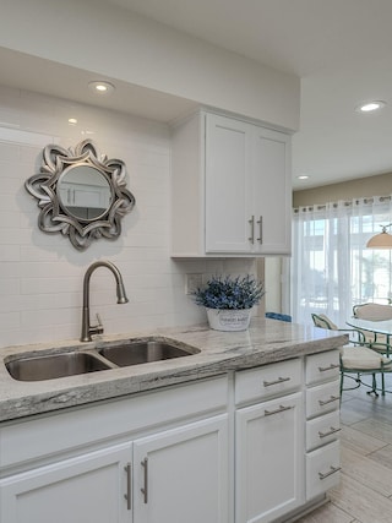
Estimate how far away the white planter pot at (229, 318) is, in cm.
202.3
